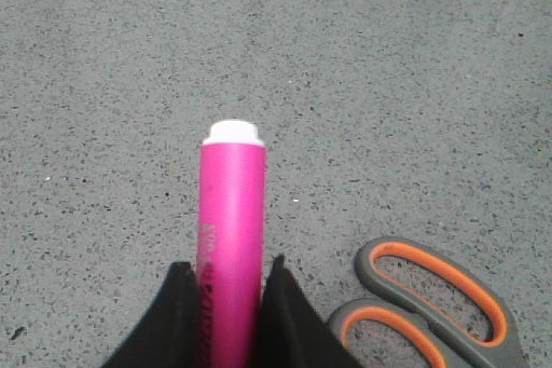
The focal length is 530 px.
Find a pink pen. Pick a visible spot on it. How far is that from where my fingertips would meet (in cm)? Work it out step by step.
Where the fingertips would meet: at (230, 305), depth ≈ 11.6 cm
Pink pen: at (233, 153), depth ≈ 10.8 cm
Forward = object depth − fingertip depth = 10.8 − 11.6 = -0.8 cm
Right of the fingertips ≈ 0.1 cm
Down from the fingertips ≈ -3.3 cm
Distance = √(forward² + right² + down²) = √((-0.8)² + 0.1² + (-3.3)²) = 3.4 cm
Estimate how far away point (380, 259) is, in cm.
26.0
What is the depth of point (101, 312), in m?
0.239
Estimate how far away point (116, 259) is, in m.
0.257
